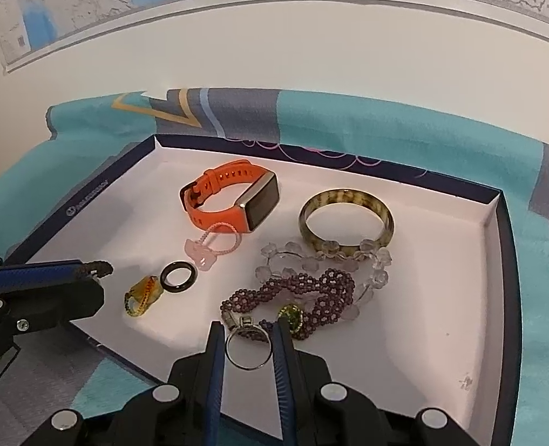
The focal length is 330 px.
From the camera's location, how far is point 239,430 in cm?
11.4

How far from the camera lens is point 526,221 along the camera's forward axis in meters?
0.198

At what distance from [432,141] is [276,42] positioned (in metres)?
0.169

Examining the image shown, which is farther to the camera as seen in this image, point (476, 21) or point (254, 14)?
point (254, 14)

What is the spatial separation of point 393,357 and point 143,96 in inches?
15.25

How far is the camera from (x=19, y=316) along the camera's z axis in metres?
0.090

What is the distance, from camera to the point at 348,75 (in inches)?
10.96

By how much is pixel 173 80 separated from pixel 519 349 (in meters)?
0.405

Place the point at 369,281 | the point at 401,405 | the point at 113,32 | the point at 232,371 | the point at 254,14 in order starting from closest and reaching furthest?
the point at 401,405
the point at 232,371
the point at 369,281
the point at 254,14
the point at 113,32

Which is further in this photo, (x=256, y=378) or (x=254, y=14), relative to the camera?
(x=254, y=14)

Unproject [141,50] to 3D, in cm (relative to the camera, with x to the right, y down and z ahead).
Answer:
(-15.9, -21.8, 34.8)

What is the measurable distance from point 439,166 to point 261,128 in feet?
0.576

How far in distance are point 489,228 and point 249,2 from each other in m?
0.282

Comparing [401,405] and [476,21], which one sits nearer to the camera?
[401,405]

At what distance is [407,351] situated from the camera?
14.4 centimetres

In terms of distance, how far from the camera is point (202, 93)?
0.338m

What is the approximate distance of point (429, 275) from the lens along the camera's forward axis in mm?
177

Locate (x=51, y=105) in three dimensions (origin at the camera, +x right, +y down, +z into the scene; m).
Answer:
(-0.407, -0.230, 0.485)

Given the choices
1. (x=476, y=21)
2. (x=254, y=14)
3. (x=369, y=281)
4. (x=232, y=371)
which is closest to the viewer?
(x=232, y=371)

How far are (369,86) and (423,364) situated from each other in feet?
0.776

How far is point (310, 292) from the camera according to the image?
163 millimetres

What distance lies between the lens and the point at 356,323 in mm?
159

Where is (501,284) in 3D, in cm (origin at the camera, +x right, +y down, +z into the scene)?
(12.7, 3.1, 15.0)
